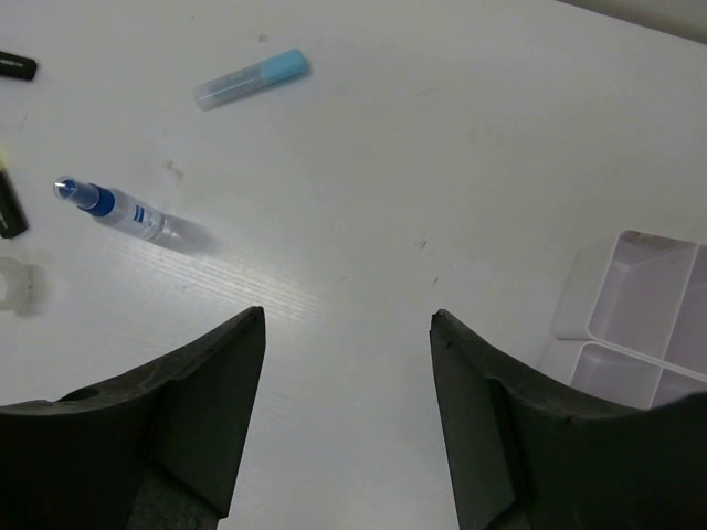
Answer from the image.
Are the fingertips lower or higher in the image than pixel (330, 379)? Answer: The fingertips are higher in the image.
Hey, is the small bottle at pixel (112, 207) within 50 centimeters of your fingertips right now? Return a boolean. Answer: true
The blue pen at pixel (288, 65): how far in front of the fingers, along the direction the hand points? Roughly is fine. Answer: Still 35 centimeters.
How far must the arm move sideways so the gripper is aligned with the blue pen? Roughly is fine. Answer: Close to 7 centimeters left.
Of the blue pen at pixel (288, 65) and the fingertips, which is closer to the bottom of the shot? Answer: The fingertips are nearer the bottom of the shot than the blue pen at pixel (288, 65).
